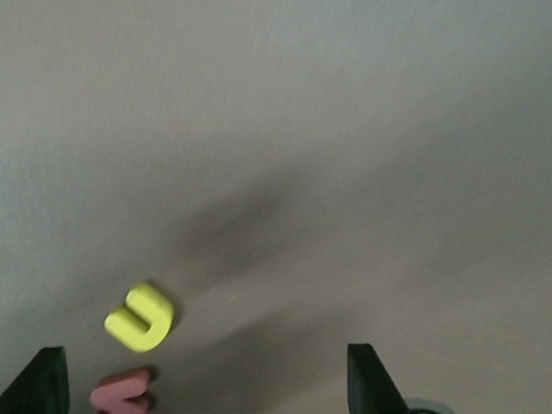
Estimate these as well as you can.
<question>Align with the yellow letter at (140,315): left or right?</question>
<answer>left</answer>
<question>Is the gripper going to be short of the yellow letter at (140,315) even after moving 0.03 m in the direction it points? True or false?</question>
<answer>true</answer>
